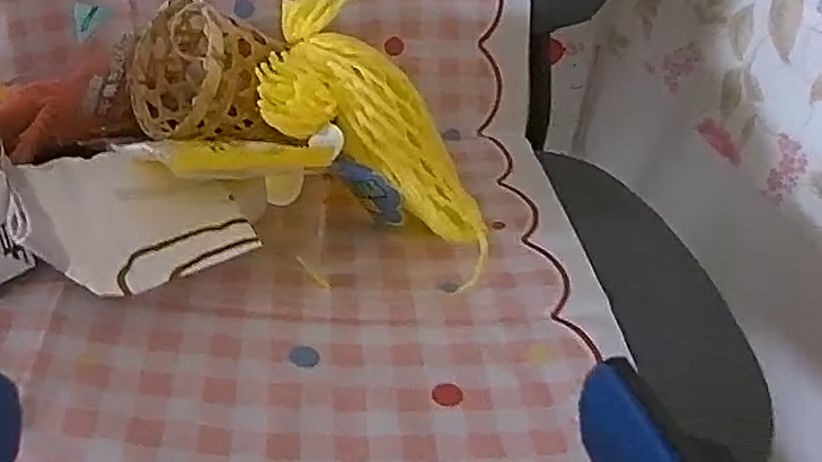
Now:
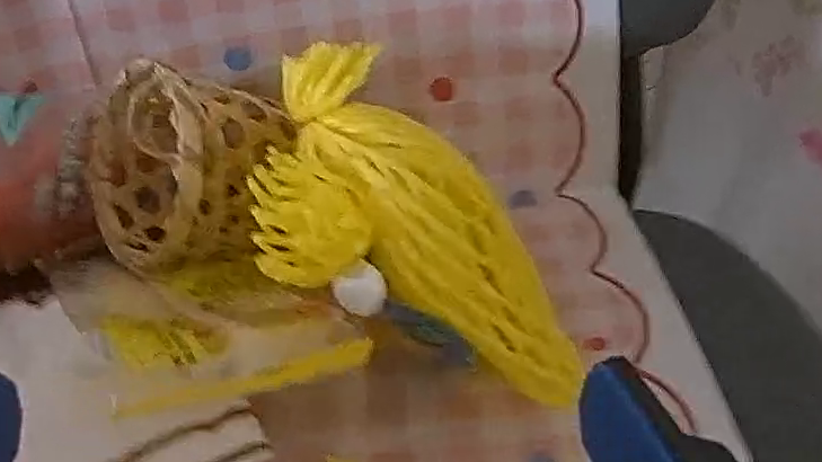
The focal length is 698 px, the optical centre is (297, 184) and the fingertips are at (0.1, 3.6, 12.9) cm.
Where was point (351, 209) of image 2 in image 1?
[324, 90]
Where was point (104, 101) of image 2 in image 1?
[147, 25]
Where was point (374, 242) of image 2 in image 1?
[339, 112]
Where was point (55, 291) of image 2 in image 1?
[101, 151]
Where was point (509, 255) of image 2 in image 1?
[434, 146]
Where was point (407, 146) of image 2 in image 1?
[365, 56]
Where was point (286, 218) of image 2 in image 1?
[279, 92]
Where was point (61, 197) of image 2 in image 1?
[103, 96]
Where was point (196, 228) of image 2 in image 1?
[212, 109]
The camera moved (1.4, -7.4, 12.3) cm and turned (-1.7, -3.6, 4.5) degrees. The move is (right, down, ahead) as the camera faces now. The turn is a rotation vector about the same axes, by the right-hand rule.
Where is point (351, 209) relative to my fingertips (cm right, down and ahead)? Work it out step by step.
Same point in image 1: (324, 90)
Lens distortion: small
With the camera's turn undone = (324, 90) rotated by (1.7, 3.6, -4.5) degrees = (360, 65)
Disparity in y = 65 − 209 = -144 px
Pixels from centre = 65 − 184 = -119 px
Depth = (focal length × move down − pixels from centre × move ahead) / disparity = (698 × (-7.4) − (-119) × 12.3) / (-144) = (-5165.2 − (-1463.7)) / (-144) = -3701.5 / (-144) = 25.7 cm
Right of the camera = (x − centre x) × depth / focal length = (351 − 297) × 25.7 / 698 = 2.0 cm
Down from the camera = (y − centre y) × depth / focal length = (209 − 184) × 25.7 / 698 = 0.9 cm
Offset = (right, down, depth) − fingertips = (2.0, 0.9, 25.7) − (0.1, 3.6, 12.9) = (1.9, -2.7, 12.8) cm
Would closing now pinch that exact spot? no
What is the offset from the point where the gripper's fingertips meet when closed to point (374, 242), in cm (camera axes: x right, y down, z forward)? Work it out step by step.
Same point in image 1: (339, 112)
Lens distortion: small
With the camera's turn undone = (339, 112) rotated by (1.7, 3.6, -4.5) degrees = (377, 86)
Disparity in y = 86 − 242 = -156 px
Pixels from centre = 86 − 184 = -98 px
Depth = (focal length × move down − pixels from centre × move ahead) / disparity = (698 × (-7.4) − (-98) × 12.3) / (-156) = (-5165.2 − (-1205.4)) / (-156) = -3959.8 / (-156) = 25.4 cm
Right of the camera = (x − centre x) × depth / focal length = (374 − 297) × 25.4 / 698 = 2.8 cm
Down from the camera = (y − centre y) × depth / focal length = (242 − 184) × 25.4 / 698 = 2.1 cm
Offset = (right, down, depth) − fingertips = (2.8, 2.1, 25.4) − (0.1, 3.6, 12.9) = (2.7, -1.5, 12.5) cm
Would closing now pinch that exact spot? no
